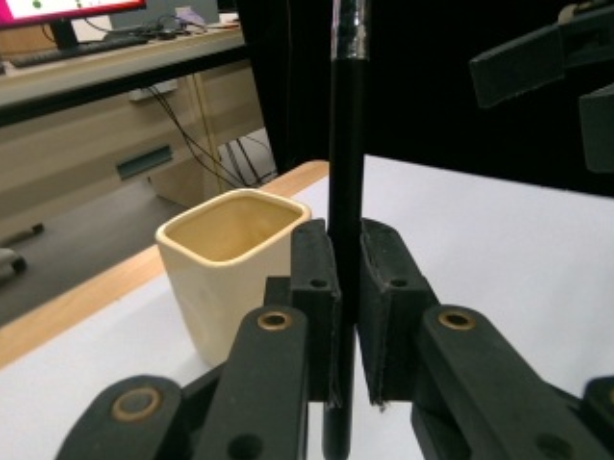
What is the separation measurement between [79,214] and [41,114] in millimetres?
1292

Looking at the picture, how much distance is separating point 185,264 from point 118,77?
967mm

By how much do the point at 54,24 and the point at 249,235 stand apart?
160.3 cm

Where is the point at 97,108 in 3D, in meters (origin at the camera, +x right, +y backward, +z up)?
(-0.660, -1.288, 0.381)

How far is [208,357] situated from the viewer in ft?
0.960

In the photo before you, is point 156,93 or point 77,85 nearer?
point 77,85

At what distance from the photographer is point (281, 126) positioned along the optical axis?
1441 mm

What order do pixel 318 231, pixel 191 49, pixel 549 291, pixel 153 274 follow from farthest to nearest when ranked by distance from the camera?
pixel 191 49 → pixel 153 274 → pixel 549 291 → pixel 318 231

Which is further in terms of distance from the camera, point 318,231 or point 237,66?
point 237,66

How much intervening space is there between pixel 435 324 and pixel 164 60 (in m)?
1.220

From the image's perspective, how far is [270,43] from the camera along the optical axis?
1289 millimetres

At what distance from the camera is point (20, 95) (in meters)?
0.927

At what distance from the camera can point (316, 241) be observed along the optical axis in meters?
0.085

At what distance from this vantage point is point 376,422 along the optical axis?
252 mm

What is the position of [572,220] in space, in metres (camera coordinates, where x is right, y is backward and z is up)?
(0.261, -0.414, 0.009)

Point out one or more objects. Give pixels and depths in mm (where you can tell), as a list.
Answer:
- cup [222,262]
- thin black pen [347,145]: 80 mm

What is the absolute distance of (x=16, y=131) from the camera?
115.9cm

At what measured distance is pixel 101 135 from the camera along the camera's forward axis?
1323mm
